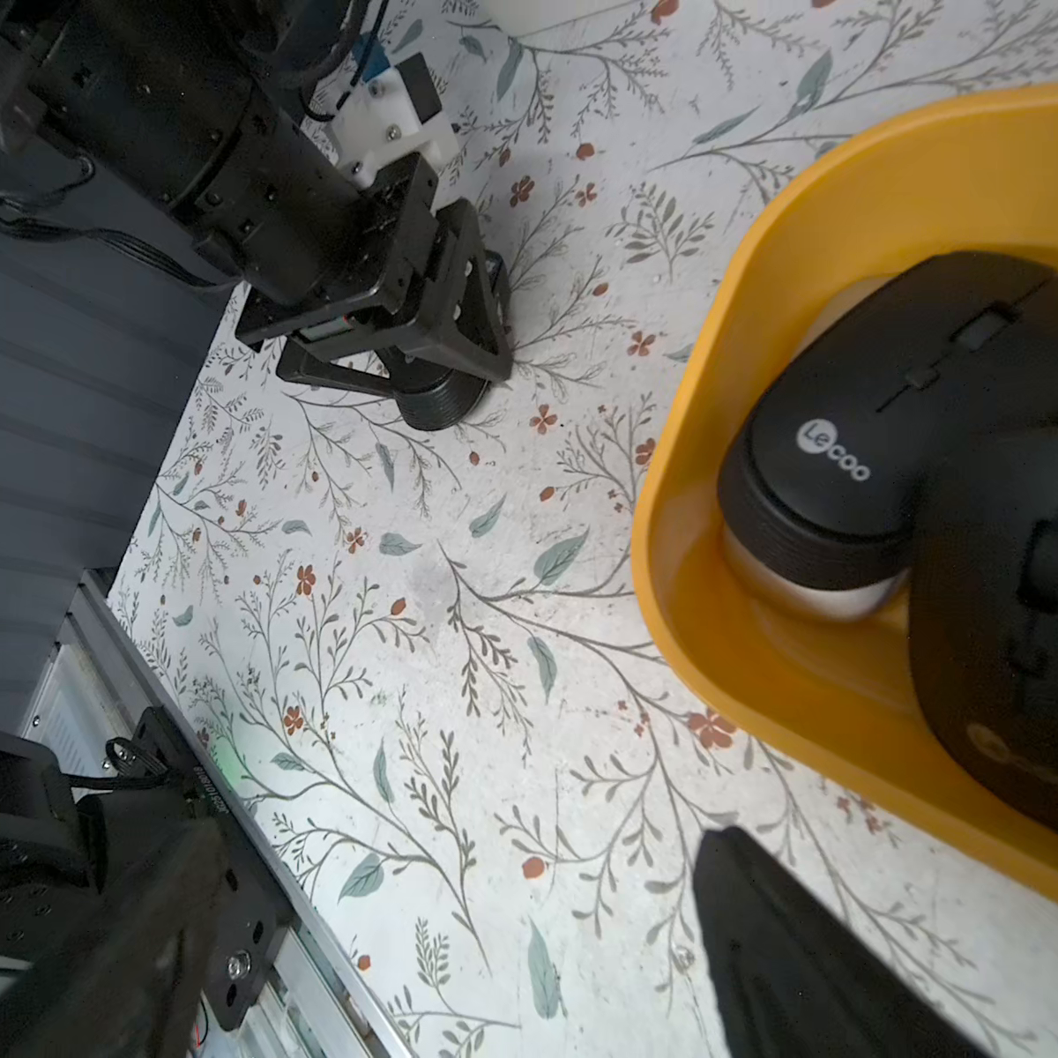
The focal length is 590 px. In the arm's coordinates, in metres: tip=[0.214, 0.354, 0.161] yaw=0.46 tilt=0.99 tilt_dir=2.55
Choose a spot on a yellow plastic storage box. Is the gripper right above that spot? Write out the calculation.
Yellow plastic storage box: at (672, 569)
Spot straight below the gripper: (724, 803)
Error right in the picture ~ 0.007 m, after correcting for the viewing angle (in raw pixels, the point is left of the landing spot)
Error up in the picture ~ 0.067 m
Picture right, in the arm's axes = (cos(yaw), sin(yaw)) = (cos(0.46), sin(0.46)) = (0.896, 0.444)
Picture up, in the arm's axes = (-sin(yaw), cos(yaw)) = (-0.444, 0.896)
Move = error right * picture right + error up * picture up = 0.007 * (0.896, 0.444) + 0.067 * (-0.444, 0.896) = (-0.023, 0.063) m
Goal = tip + move = (0.214, 0.354) + (-0.023, 0.063) = (0.191, 0.417) m
Distance to move = sqrt((-0.023)**2 + 0.063**2) = 0.067 m
Lined up (within 0.02 m)? 0.067 >= 0.02, so no
